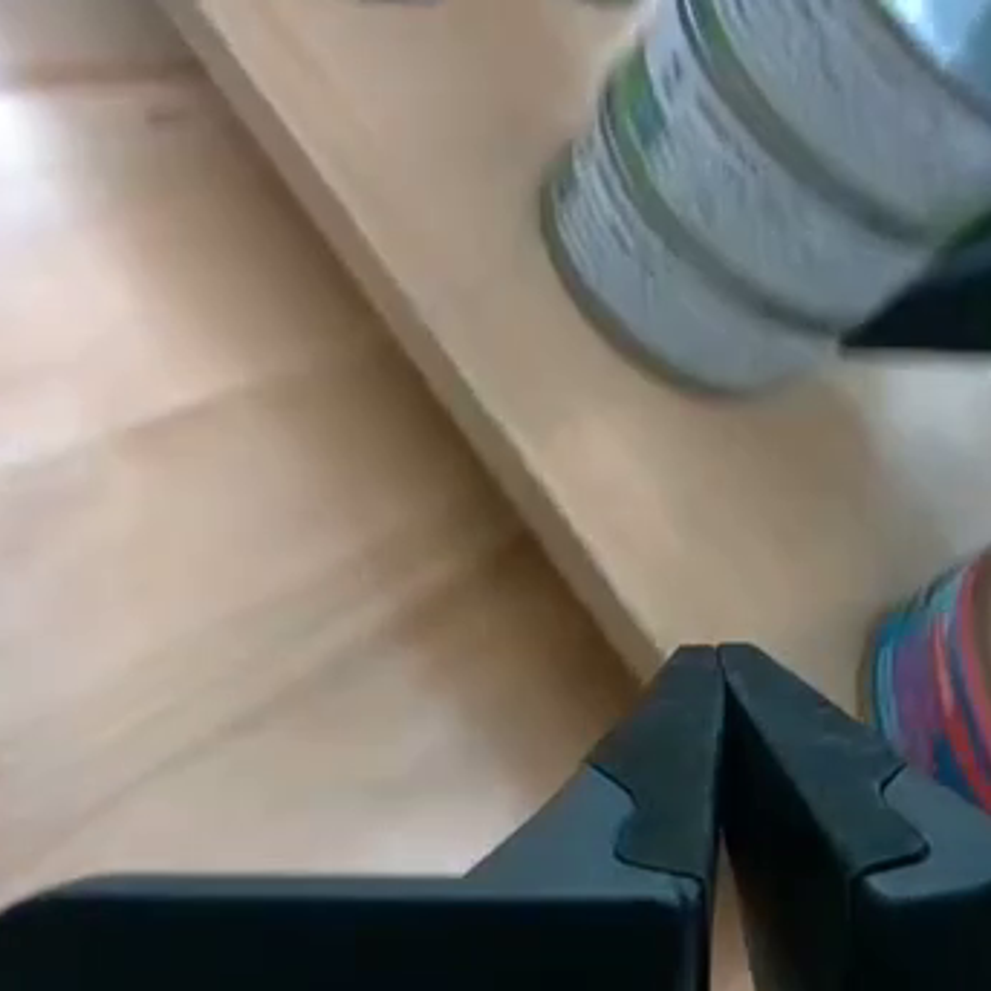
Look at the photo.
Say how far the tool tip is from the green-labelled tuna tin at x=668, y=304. 13.4 cm
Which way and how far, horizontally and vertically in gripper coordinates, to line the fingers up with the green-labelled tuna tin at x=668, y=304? left 0.3 cm, up 2.9 cm
